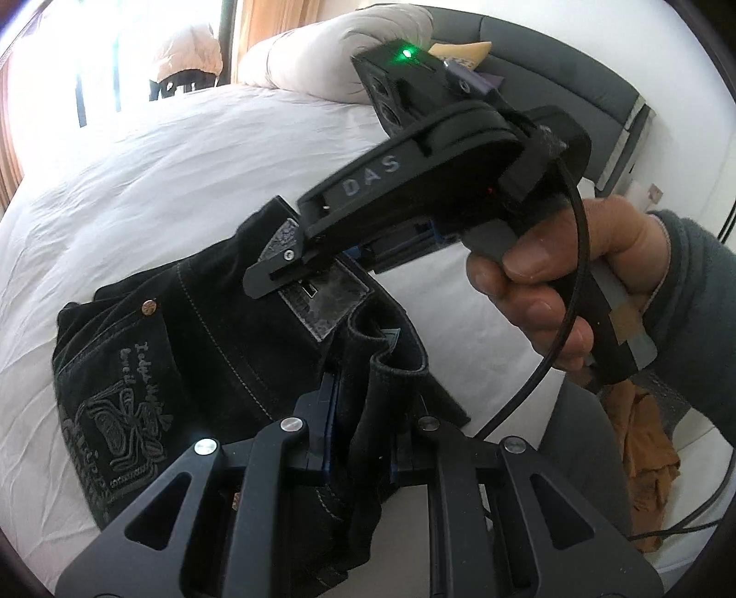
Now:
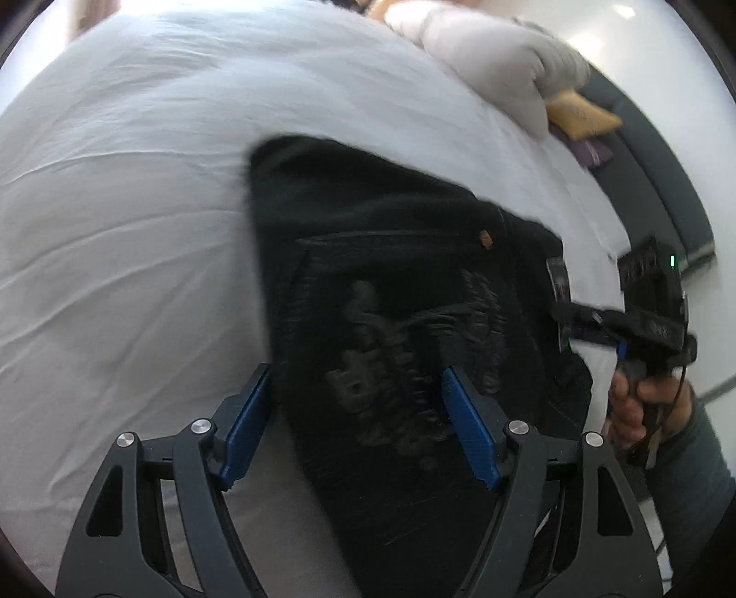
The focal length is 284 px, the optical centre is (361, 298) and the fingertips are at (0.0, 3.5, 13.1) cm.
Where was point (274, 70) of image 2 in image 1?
[100, 226]
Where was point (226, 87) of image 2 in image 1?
[66, 270]
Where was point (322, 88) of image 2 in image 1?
[132, 221]
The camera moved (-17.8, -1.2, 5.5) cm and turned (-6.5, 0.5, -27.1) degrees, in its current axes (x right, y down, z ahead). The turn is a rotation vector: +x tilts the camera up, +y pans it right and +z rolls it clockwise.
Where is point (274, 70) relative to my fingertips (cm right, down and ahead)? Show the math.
Same point in image 1: (100, 226)
Lens distortion: too large to triangulate
Depth ≈ 17.8 cm
Right of the camera ≈ -7.6 cm
Down from the camera ≈ -19.9 cm
From the fingertips = (right, down, depth) − fingertips = (-7.6, -19.9, 17.8) − (0.0, 3.5, 13.1) = (-7.6, -23.4, 4.7) cm
Between the fingers? no
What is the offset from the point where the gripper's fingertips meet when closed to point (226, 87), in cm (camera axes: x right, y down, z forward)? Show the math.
Same point in image 1: (66, 270)
Lens distortion: too large to triangulate
Depth ≈ 14.2 cm
Right of the camera ≈ -9.6 cm
Down from the camera ≈ -15.0 cm
From the fingertips = (right, down, depth) − fingertips = (-9.6, -15.0, 14.2) − (0.0, 3.5, 13.1) = (-9.6, -18.5, 1.1) cm
Between the fingers? no
